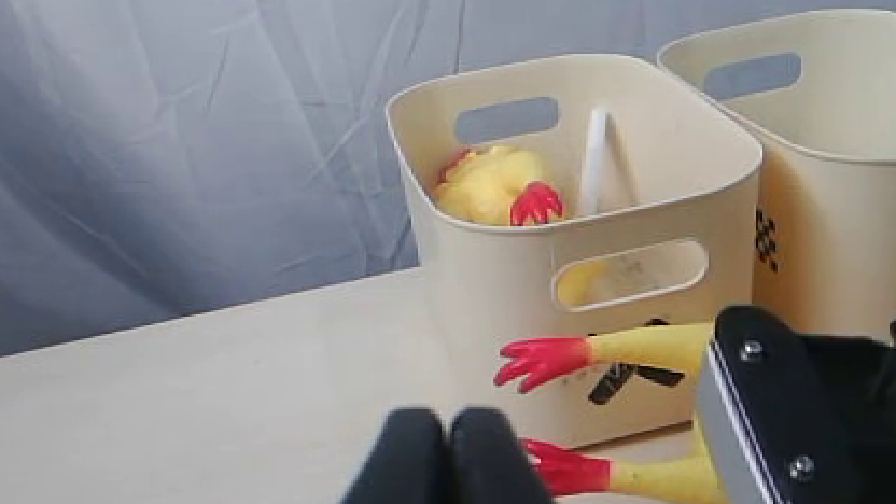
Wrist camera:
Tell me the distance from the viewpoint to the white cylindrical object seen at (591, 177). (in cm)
74.9 centimetres
